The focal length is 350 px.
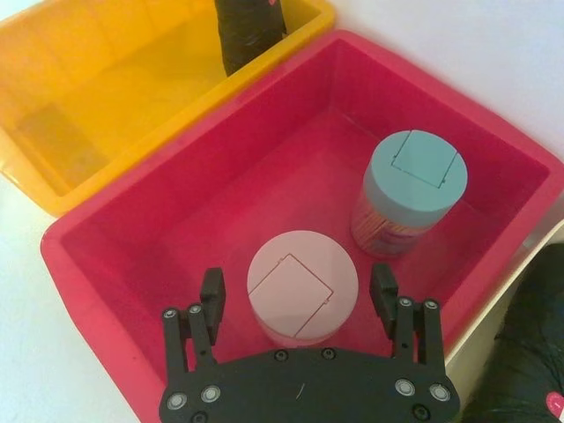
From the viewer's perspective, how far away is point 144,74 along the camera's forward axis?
32.2cm

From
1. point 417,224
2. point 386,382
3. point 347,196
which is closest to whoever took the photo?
point 386,382

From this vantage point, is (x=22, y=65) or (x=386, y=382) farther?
(x=22, y=65)

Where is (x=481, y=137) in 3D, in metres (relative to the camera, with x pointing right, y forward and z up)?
(0.123, 0.214, 0.046)

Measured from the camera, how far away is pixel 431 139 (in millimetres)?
184

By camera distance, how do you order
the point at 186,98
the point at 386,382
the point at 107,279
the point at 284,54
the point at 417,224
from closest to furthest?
the point at 386,382 < the point at 417,224 < the point at 107,279 < the point at 284,54 < the point at 186,98

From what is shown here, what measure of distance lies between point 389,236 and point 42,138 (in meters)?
0.291

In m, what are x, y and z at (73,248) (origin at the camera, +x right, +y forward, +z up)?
(-0.113, 0.184, -0.020)

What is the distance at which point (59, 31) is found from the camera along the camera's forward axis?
280 mm

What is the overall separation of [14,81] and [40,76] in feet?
0.062

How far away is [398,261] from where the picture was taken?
0.234 m

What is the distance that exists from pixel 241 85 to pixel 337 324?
0.532ft

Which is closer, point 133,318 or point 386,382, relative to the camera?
point 386,382

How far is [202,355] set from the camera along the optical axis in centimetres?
12.8

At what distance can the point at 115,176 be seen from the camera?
0.198 metres

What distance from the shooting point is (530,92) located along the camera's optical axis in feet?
0.663

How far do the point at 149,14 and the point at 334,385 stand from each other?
0.354 meters

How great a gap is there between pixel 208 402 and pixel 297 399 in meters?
0.026

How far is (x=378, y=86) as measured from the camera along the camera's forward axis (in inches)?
9.76

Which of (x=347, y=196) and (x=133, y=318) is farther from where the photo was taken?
(x=347, y=196)

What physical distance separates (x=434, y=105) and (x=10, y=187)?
321mm

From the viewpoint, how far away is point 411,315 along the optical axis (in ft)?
0.471

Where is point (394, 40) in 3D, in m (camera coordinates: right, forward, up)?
(0.079, 0.247, 0.122)
